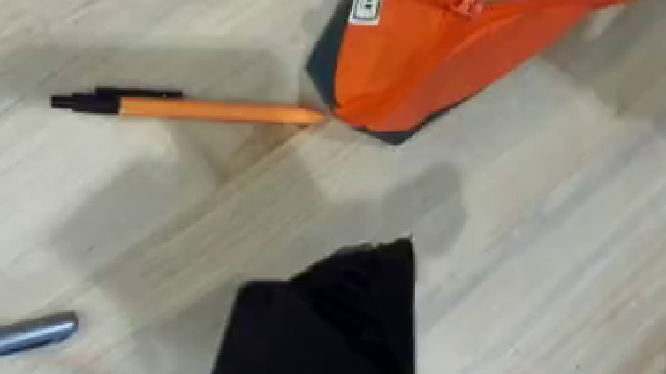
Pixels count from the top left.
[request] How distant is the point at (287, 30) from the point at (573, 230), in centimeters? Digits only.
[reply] 24.6
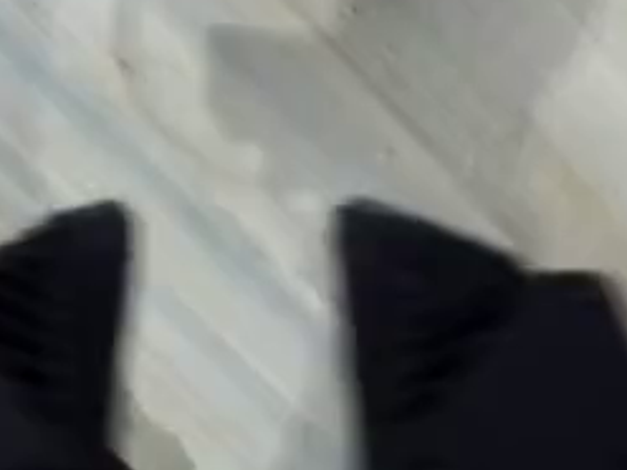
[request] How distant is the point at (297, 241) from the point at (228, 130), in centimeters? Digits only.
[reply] 6.8
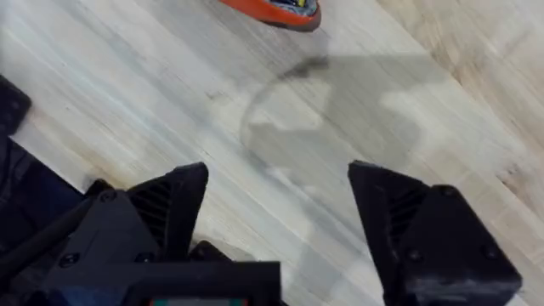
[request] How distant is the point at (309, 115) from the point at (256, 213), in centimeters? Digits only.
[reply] 15.6
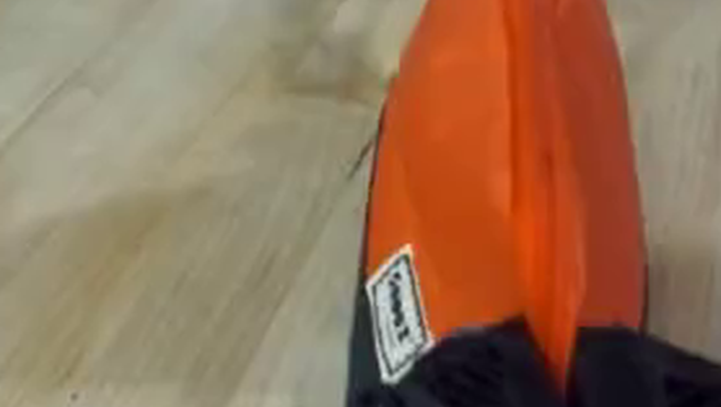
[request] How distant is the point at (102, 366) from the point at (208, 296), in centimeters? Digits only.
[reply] 4.3
